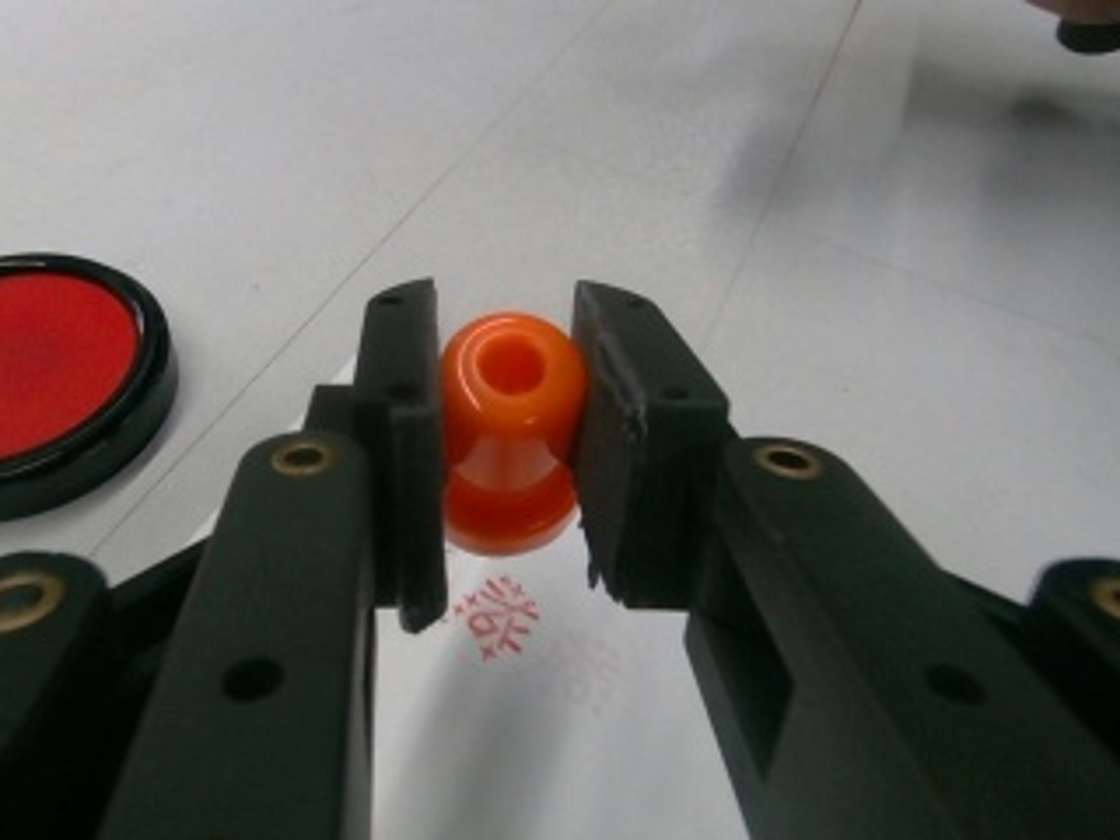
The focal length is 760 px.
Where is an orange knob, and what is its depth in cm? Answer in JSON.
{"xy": [509, 358], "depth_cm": 9.9}
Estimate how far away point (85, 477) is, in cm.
15.6
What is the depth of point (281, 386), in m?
0.180
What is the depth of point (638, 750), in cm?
13.4
